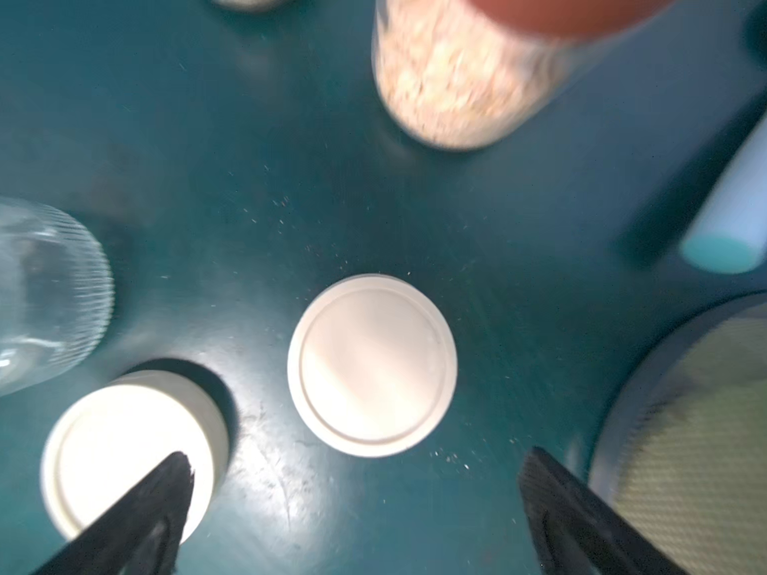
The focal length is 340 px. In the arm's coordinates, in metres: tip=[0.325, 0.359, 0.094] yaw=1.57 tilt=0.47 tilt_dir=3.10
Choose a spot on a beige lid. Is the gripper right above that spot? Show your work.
Beige lid: at (371, 363)
Spot straight below the gripper: (347, 393)
Error right in the image ≈ 0.012 m
Error up in the image ≈ 0.014 m
Image right, in the arm's axes = (cos(yaw), sin(yaw)) = (cos(1.57), sin(1.57)) = (0.001, 1.000)
Image up, in the arm's axes = (-sin(yaw), cos(yaw)) = (-1.000, 0.001)
Move = error right * image right + error up * image up = 0.012 * (0.001, 1.000) + 0.014 * (-1.000, 0.001) = (-0.014, 0.012) m
New position = tip + move = (0.325, 0.359) + (-0.014, 0.012) = (0.311, 0.371) m
Distance to move = sqrt((-0.014)^2 + 0.012^2) = 0.018 m
Lined up (within 0.02 m)? 0.018 < 0.02, so yes
